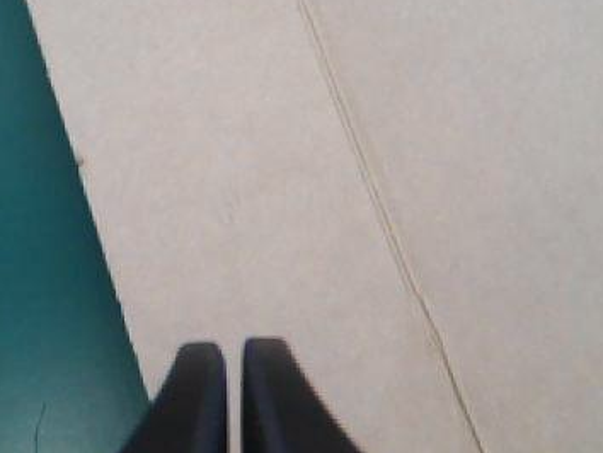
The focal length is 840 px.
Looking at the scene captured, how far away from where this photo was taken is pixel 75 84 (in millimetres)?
327

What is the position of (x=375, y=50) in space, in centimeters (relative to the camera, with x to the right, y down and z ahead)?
(2.8, -6.7, 31.9)

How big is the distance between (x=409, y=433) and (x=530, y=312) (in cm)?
5.9

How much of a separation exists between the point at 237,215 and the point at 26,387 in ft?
0.339

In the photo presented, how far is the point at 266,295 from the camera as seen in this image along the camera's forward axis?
1.025 ft

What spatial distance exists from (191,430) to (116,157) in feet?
0.800

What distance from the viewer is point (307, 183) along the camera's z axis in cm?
31.6

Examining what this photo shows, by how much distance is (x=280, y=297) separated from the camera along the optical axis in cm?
31.2

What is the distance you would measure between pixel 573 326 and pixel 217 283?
4.92 inches

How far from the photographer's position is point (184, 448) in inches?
3.44

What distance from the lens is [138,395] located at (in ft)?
1.026

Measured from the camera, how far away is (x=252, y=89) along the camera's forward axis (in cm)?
32.2

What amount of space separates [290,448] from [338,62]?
0.248 metres

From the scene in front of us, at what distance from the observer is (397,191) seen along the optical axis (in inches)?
12.31

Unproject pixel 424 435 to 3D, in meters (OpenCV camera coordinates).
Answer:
(0.042, 0.072, 0.303)

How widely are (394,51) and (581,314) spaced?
11.4cm

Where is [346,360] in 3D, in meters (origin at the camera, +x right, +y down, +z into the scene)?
(0.016, 0.048, 0.308)

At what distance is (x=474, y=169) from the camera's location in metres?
0.311
